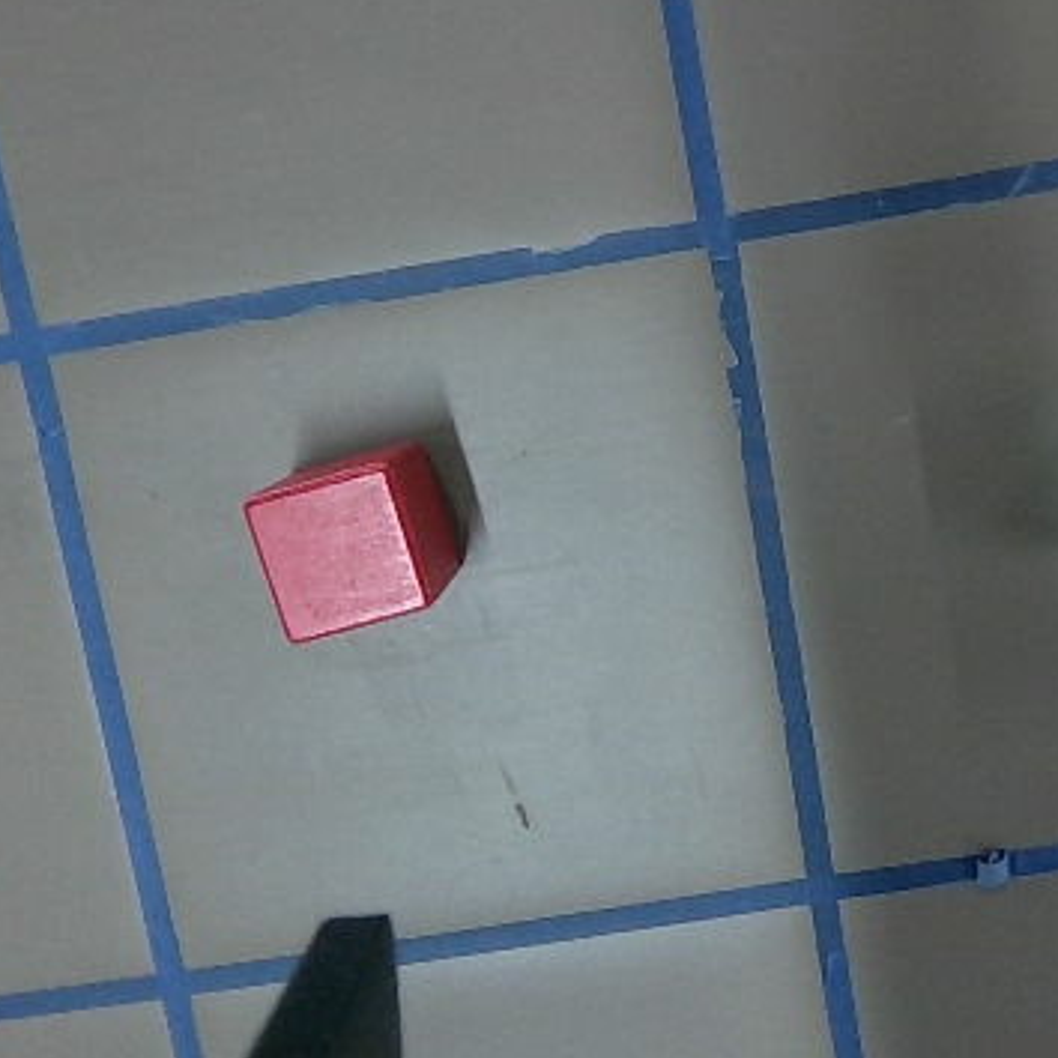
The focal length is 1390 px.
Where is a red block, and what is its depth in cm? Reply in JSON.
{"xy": [357, 539], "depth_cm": 43.5}
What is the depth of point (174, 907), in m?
0.507
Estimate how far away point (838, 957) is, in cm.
50.7
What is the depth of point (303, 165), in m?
0.467
